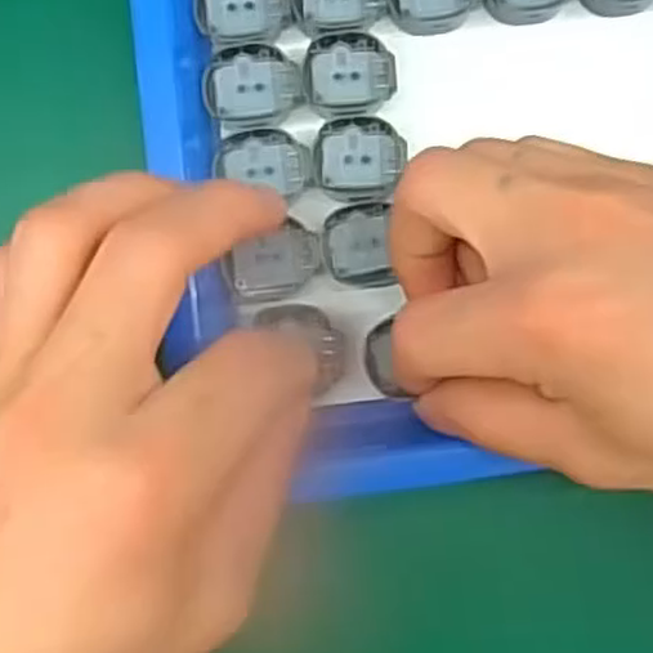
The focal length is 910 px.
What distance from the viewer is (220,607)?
0.716 ft

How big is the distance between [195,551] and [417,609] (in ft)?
0.375

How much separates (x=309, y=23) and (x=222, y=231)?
0.090 meters

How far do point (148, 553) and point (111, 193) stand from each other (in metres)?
0.082

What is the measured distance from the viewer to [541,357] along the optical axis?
0.199m

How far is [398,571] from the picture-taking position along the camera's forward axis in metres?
0.293

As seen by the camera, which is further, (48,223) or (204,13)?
(204,13)

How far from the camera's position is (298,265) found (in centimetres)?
27.1

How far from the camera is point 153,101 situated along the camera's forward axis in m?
0.256

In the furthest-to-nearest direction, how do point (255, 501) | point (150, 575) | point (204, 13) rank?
1. point (204, 13)
2. point (255, 501)
3. point (150, 575)

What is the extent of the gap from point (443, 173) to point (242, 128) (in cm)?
7.6

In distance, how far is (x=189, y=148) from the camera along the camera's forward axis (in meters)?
0.276

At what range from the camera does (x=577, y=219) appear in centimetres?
20.0

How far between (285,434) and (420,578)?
9.1cm

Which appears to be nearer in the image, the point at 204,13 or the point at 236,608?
the point at 236,608

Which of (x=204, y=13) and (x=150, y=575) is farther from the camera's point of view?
(x=204, y=13)

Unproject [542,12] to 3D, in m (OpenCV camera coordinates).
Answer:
(0.068, -0.098, 0.272)

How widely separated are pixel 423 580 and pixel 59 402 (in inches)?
5.76

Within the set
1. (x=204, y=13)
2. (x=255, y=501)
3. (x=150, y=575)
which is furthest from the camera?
(x=204, y=13)

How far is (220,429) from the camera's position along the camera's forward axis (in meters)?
0.200

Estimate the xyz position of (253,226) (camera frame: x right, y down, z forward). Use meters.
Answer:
(-0.018, -0.026, 0.228)

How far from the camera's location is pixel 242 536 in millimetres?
220

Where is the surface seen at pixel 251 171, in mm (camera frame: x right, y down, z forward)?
(-22, -47, 271)
